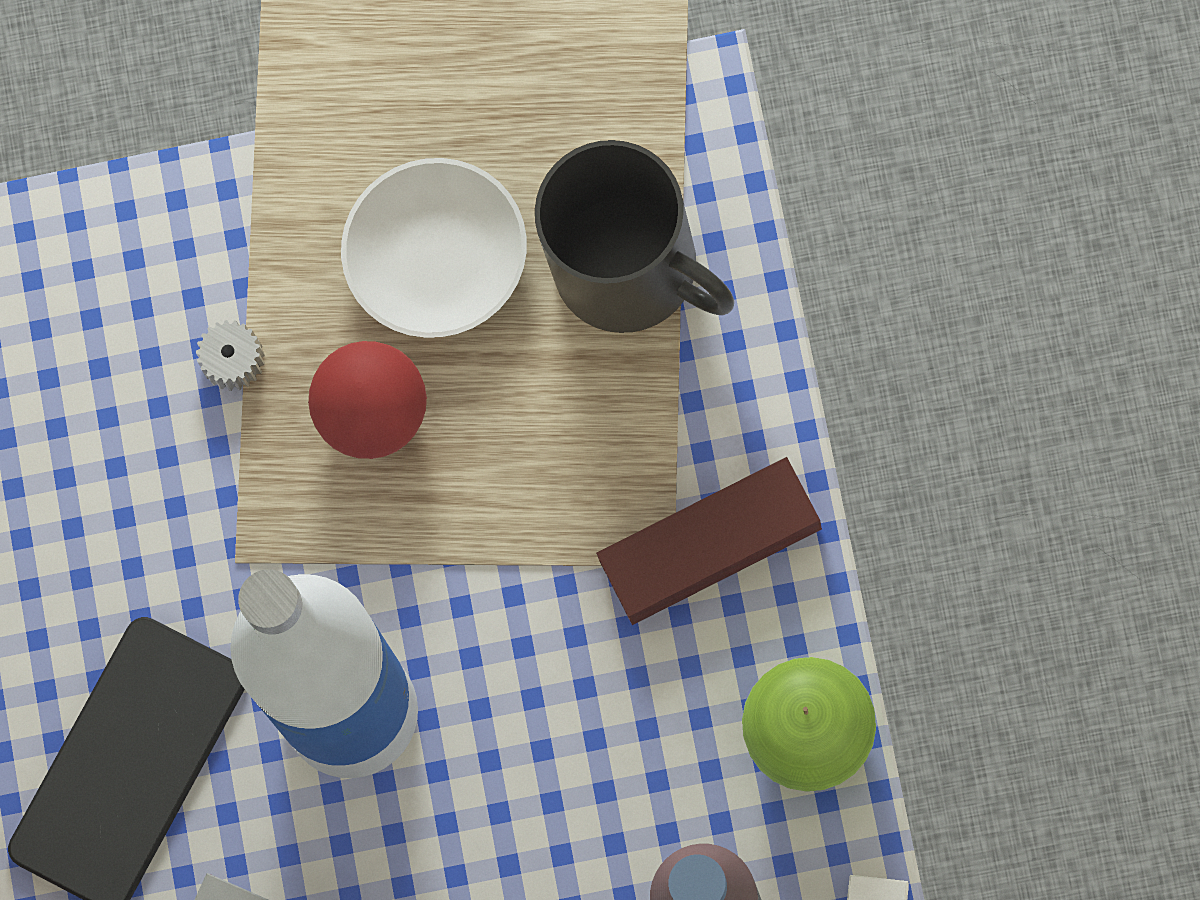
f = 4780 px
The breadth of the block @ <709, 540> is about 0.04 meters.
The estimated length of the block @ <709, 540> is 0.12 meters.
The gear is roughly 0.04 meters across.
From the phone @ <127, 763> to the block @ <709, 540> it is 0.35 meters.
